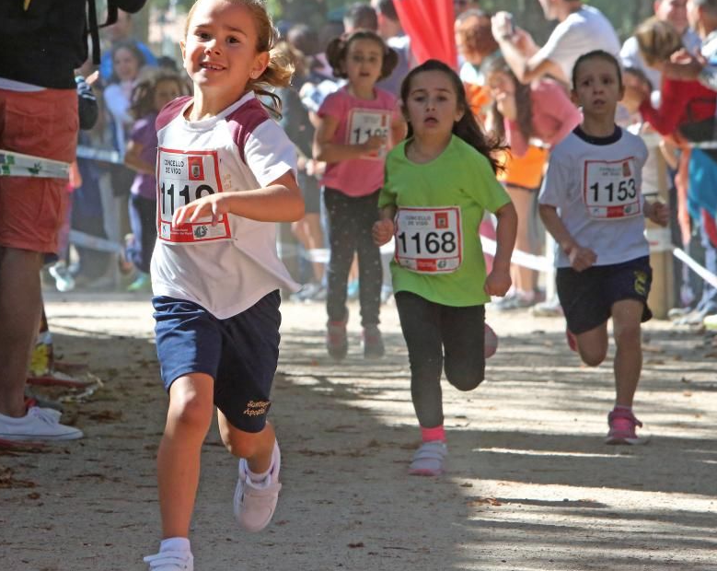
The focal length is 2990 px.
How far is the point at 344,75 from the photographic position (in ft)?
59.4

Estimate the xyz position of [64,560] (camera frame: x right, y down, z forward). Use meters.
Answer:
(-0.83, 0.78, 8.45)

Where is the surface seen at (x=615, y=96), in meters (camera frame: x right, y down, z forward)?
(1.17, -0.86, 13.60)

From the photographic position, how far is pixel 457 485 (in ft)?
35.9

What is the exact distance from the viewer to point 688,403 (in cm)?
1502

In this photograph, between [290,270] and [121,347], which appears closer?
[121,347]

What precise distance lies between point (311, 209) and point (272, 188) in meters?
19.2

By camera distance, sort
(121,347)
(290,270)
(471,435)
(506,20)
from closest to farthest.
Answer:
(471,435), (121,347), (506,20), (290,270)

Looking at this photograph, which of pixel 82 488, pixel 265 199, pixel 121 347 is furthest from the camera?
pixel 121 347

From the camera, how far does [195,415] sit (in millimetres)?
7770

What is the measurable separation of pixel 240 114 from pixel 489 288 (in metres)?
3.33

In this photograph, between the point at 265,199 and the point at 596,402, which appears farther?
the point at 596,402

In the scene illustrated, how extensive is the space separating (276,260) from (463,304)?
11.5 feet

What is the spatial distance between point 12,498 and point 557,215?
407cm

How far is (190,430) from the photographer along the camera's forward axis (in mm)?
7740

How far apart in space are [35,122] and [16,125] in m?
0.11

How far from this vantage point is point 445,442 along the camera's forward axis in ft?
40.1

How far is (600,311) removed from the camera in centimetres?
1333

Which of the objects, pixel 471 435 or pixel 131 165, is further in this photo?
pixel 131 165

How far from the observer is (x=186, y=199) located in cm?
837

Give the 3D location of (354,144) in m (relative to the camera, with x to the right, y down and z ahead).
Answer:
(-0.02, -0.83, 17.61)

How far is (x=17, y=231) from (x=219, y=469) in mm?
1303

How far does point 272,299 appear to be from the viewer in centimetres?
847
